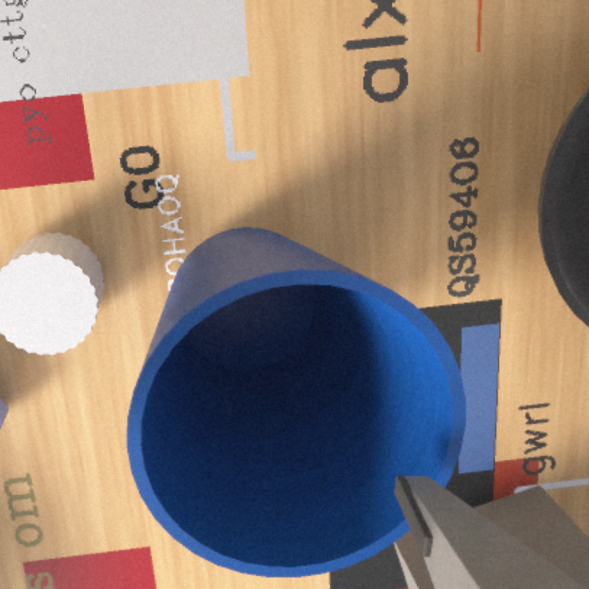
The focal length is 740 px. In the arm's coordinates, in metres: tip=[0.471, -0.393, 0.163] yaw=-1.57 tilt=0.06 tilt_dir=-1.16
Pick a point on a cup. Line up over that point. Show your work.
Cup: pixel (288, 408)
Where the gripper would land: (180, 354)
Offset right in the image: about 0.033 m
Offset up in the image: about -0.014 m
Image right, in the arm's axes = (cos(yaw), sin(yaw)) = (cos(-1.57), sin(-1.57)) = (0.001, -1.000)
Image up, in the arm's axes = (-sin(yaw), cos(yaw)) = (1.000, 0.001)
Move = offset right * image right + offset up * image up = 0.033 * (0.001, -1.000) + (-0.014) * (1.000, 0.001) = (-0.014, -0.033) m
Goal = tip + move = (0.471, -0.393) + (-0.014, -0.033) = (0.457, -0.426) m
Length of the move = sqrt((-0.014)^2 + (-0.033)^2) = 0.036 m
Already lined up (within 0.02 m)? 0.036 >= 0.02, so no
